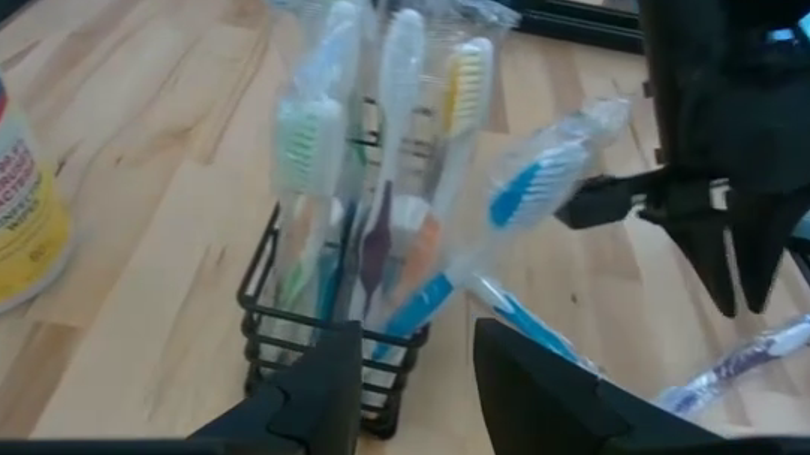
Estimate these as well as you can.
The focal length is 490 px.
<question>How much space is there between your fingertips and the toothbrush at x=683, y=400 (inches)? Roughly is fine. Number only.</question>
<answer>10</answer>
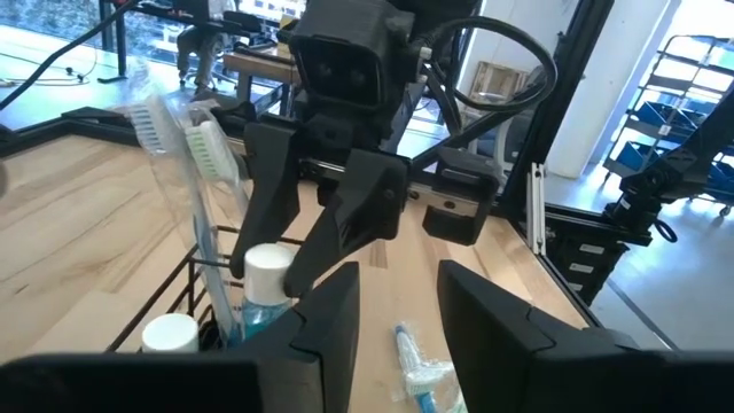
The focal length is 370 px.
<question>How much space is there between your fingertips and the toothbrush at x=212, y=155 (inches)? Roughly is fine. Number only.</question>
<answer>5</answer>
